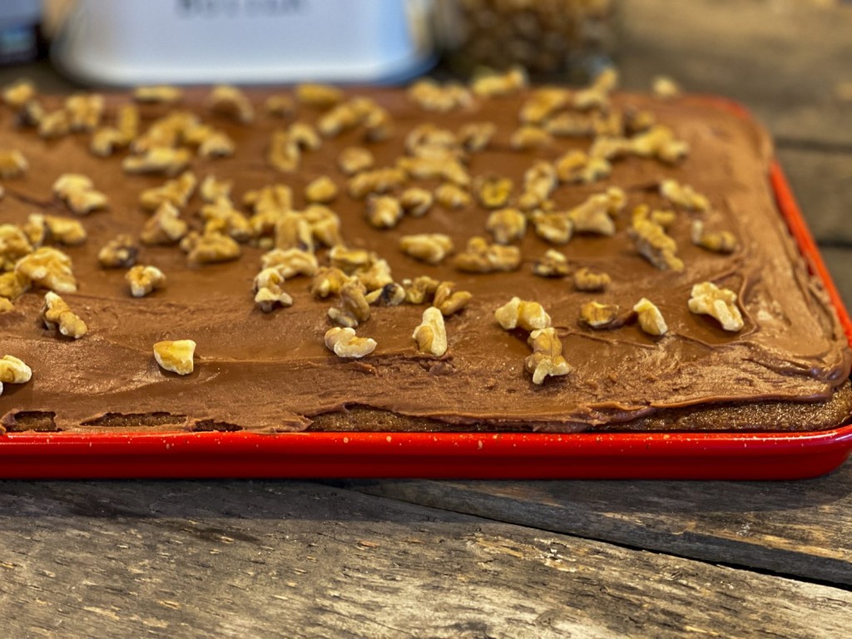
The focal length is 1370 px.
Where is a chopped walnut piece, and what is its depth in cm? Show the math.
Position in the image: (157, 161)
Endpoints: (121, 165), (190, 157)
Span in pixels = √((190 - 121)² + (165 - 157)²) = 69 px
Real span ≈ 2.8 cm
Distance from the camera = focal length × real span / span in pixels = 1370 × 2.8 / 69 = 55.6 cm
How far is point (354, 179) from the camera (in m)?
0.546
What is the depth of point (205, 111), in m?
0.589
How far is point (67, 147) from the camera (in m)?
0.560
